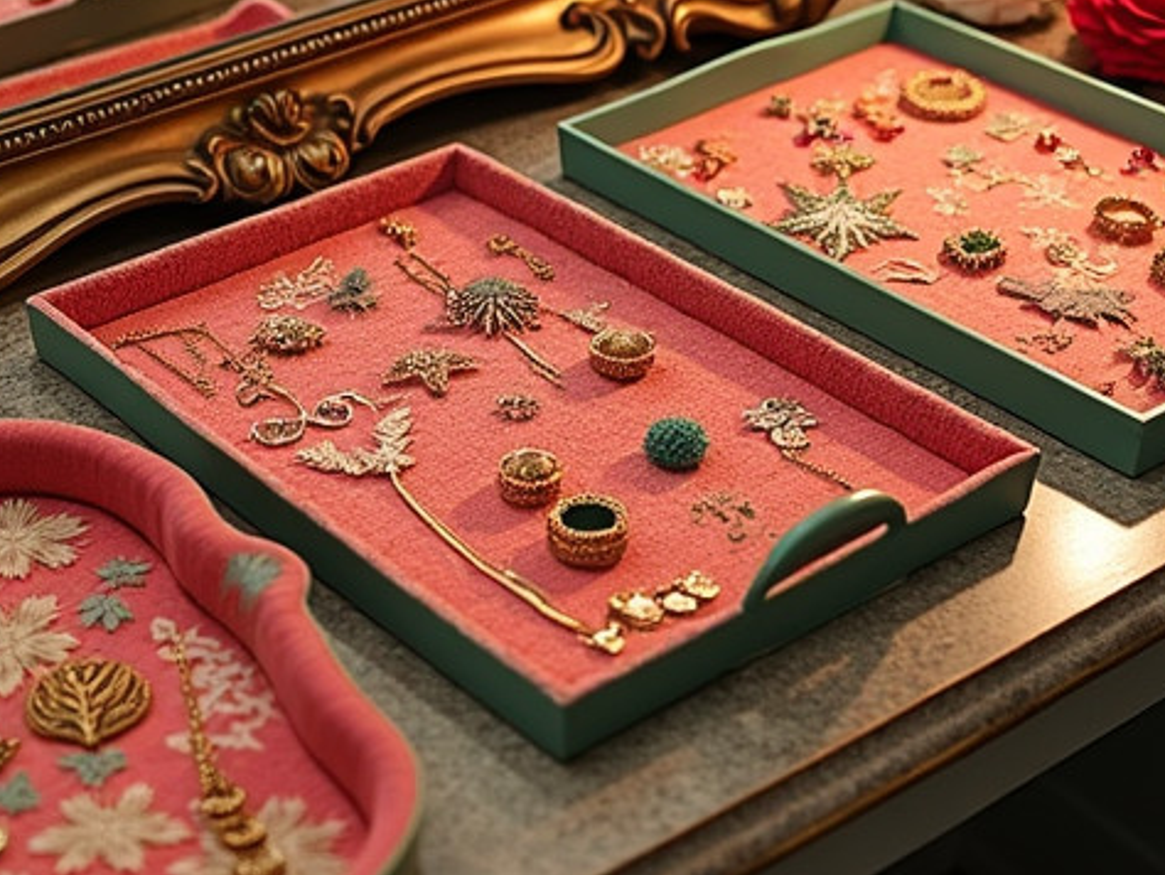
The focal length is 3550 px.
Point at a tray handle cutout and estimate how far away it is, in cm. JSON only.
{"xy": [824, 537], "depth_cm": 104.2}
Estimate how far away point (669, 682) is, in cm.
103.2
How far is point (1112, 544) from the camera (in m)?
1.107
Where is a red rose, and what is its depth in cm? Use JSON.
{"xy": [1161, 15], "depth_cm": 134.8}
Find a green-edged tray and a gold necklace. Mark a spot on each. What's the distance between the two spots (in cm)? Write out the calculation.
Green-edged tray: pixel (578, 426), depth ≈ 114.9 cm
Gold necklace: pixel (224, 792), depth ≈ 99.5 cm
Difference across the image ≈ 13.0 cm
Depth difference = 114.9 - 99.5 = 15.4 cm
Distance = √(difference across the image² + depth difference²) = √(13.0² + 15.4²) = 20.2 cm
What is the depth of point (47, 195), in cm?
121.4
